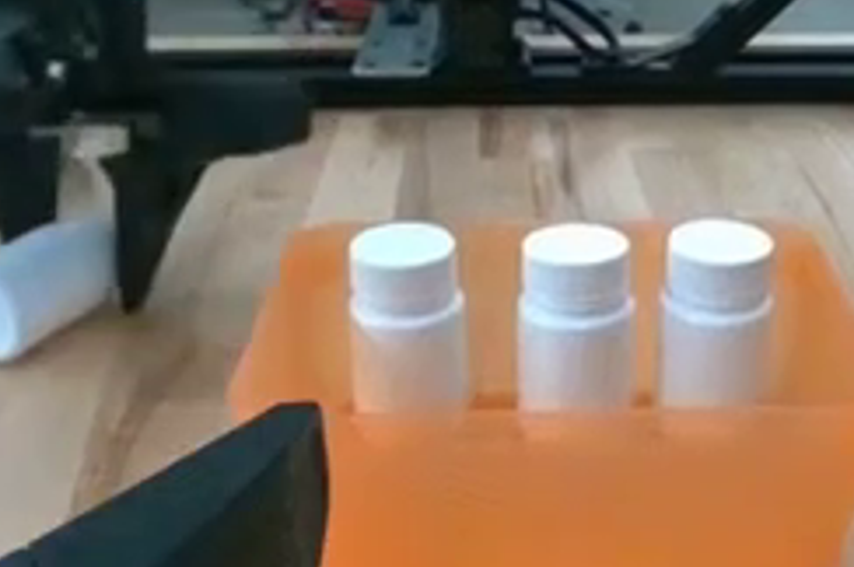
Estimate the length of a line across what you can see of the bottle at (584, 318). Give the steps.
True size ≈ 3.7 cm
Edges: (519, 318), (631, 318)
Size in pixels = 631 − 519 = 112 px
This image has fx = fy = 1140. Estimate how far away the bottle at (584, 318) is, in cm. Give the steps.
Distance from the camera = focal length × true size ÷ size in pixels = 1140 × 3.7 ÷ 112 = 37.7 cm
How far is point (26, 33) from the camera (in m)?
0.40
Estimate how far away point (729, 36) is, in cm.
76.6
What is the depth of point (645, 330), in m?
0.42
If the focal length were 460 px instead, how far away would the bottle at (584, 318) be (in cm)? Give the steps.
Distance from the camera = focal length × true size ÷ size in pixels = 460 × 3.7 ÷ 112 = 15.2 cm
